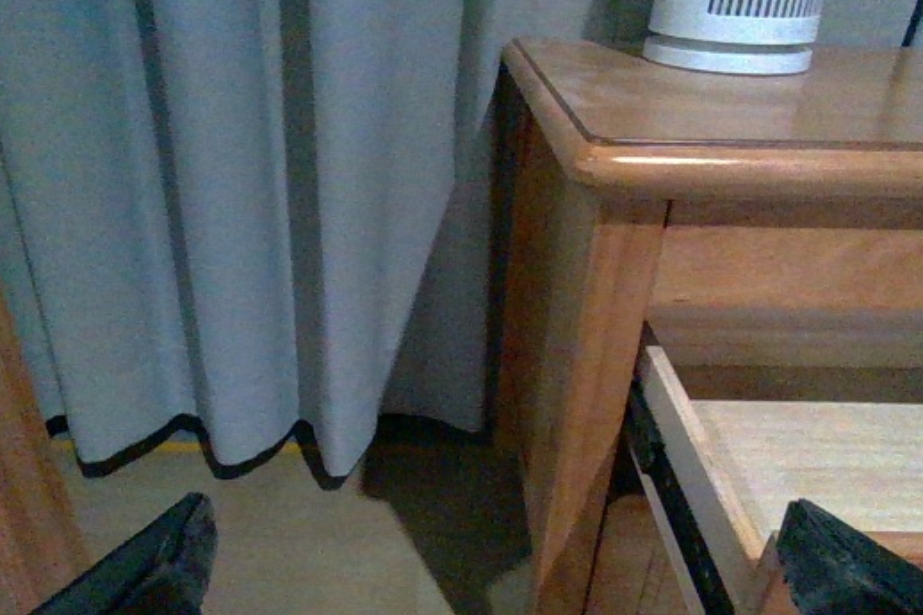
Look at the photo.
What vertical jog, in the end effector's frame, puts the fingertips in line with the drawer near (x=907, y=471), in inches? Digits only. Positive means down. 6.3
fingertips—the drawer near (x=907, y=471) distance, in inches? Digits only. 14.4
